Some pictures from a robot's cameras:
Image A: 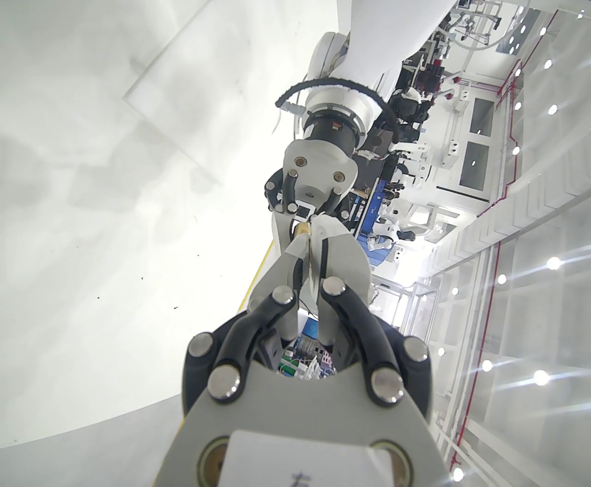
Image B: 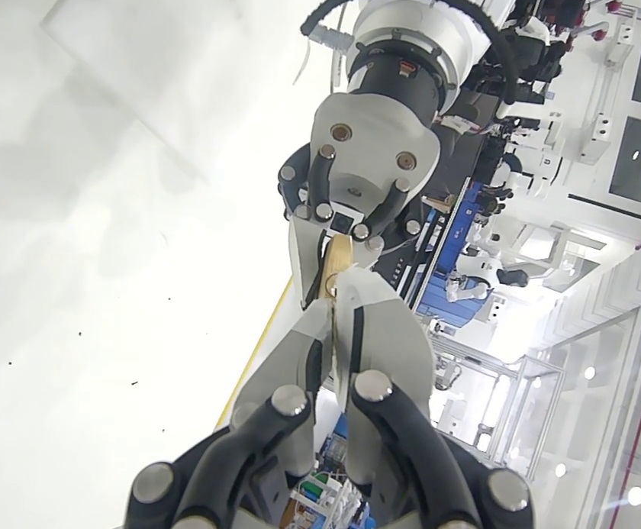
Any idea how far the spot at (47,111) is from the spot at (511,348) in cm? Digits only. 682
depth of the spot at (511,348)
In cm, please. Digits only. 597
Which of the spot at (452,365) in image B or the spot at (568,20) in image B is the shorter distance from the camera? spot at (452,365) in image B
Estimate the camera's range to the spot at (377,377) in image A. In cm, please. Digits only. 6
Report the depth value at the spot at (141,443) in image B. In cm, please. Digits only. 42
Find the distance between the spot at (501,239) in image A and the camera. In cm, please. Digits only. 408
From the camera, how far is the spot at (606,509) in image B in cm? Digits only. 369
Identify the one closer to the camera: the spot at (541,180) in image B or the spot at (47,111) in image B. spot at (47,111) in image B
